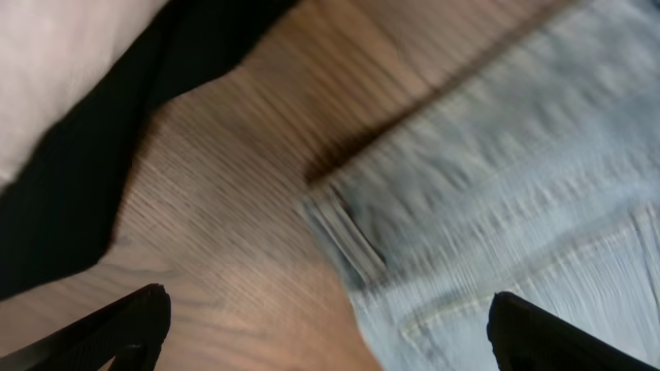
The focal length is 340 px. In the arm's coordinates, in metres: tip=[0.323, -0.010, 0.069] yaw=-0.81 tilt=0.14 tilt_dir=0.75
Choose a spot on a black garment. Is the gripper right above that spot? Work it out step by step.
Black garment: at (63, 197)
Where the gripper would land: (329, 205)
Offset right in the picture: about -0.122 m
Offset up in the picture: about 0.010 m
Picture right, in the arm's axes = (cos(yaw), sin(yaw)) = (cos(-0.81), sin(-0.81)) = (0.689, -0.724)
Picture up, in the arm's axes = (-sin(yaw), cos(yaw)) = (0.724, 0.689)
Move = offset right * picture right + offset up * picture up = -0.122 * (0.689, -0.724) + 0.010 * (0.724, 0.689) = (-0.077, 0.095) m
Goal = tip + move = (0.323, -0.010) + (-0.077, 0.095) = (0.246, 0.085) m
Length of the move = sqrt((-0.077)^2 + 0.095^2) = 0.122 m
Lined up (within 0.02 m)? 0.122 >= 0.02, so no
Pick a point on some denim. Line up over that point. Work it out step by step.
Denim: at (498, 200)
Where the gripper would land: (329, 205)
Offset right in the picture: about 0.084 m
Offset up in the picture: about 0.004 m
Picture right, in the arm's axes = (cos(yaw), sin(yaw)) = (cos(-0.81), sin(-0.81)) = (0.689, -0.724)
Picture up, in the arm's axes = (-sin(yaw), cos(yaw)) = (0.724, 0.689)
Move = offset right * picture right + offset up * picture up = 0.084 * (0.689, -0.724) + 0.004 * (0.724, 0.689) = (0.061, -0.058) m
Goal = tip + move = (0.323, -0.010) + (0.061, -0.058) = (0.384, -0.068) m
Length of the move = sqrt(0.061^2 + (-0.058)^2) = 0.084 m
Lined up before the move (within 0.02 m)? 0.084 >= 0.02, so no
